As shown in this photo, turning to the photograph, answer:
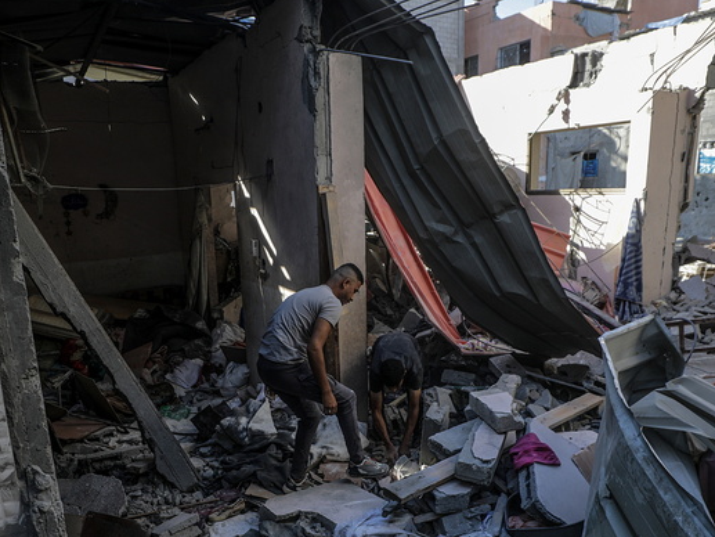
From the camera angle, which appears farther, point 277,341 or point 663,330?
point 277,341

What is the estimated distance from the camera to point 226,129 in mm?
6936

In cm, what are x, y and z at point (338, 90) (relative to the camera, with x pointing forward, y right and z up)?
(491, -13, 146)

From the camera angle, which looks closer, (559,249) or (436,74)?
(436,74)

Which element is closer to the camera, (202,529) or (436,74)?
(202,529)

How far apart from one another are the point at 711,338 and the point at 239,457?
6.06 meters

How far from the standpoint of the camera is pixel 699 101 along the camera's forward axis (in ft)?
27.7

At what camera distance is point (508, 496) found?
12.0 ft

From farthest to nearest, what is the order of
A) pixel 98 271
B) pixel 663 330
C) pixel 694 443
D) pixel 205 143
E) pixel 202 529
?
pixel 98 271 → pixel 205 143 → pixel 202 529 → pixel 663 330 → pixel 694 443

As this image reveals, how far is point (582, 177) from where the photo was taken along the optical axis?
1329cm

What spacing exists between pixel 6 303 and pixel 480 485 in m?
2.87

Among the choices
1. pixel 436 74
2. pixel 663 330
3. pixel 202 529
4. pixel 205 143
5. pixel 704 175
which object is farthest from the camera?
pixel 704 175

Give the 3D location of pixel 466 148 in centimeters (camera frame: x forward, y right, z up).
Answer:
(479, 93, 100)

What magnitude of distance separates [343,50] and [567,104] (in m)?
6.51

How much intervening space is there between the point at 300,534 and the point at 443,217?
9.30 ft

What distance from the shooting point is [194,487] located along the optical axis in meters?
4.34

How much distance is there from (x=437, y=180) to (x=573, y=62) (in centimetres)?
634

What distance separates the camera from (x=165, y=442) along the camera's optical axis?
436 centimetres

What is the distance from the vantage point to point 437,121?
484 cm

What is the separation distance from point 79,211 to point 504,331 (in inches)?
257

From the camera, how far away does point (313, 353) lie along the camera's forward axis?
13.3 ft

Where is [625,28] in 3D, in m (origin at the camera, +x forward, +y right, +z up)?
(19.41, 9.45, 8.46)

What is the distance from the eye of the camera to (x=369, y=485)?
432cm
